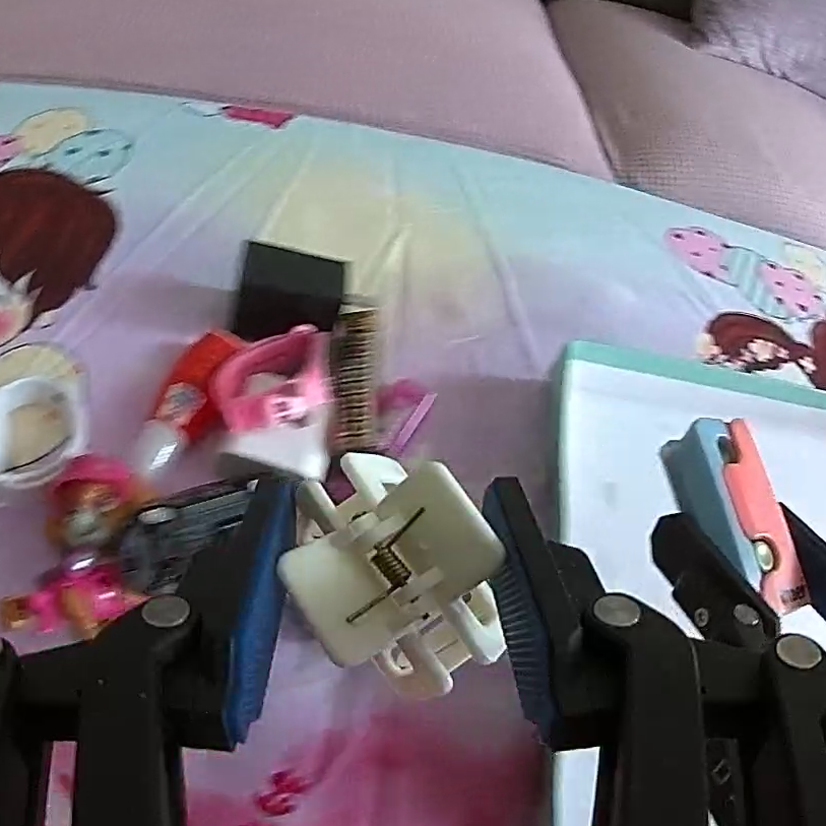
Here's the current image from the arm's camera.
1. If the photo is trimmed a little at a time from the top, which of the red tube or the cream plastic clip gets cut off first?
the red tube
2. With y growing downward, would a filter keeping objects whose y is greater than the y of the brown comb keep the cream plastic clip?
yes
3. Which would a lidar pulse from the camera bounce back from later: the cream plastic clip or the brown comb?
the brown comb
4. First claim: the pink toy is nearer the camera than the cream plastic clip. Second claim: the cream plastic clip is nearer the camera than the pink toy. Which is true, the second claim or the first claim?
the second claim
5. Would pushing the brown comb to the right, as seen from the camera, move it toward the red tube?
no
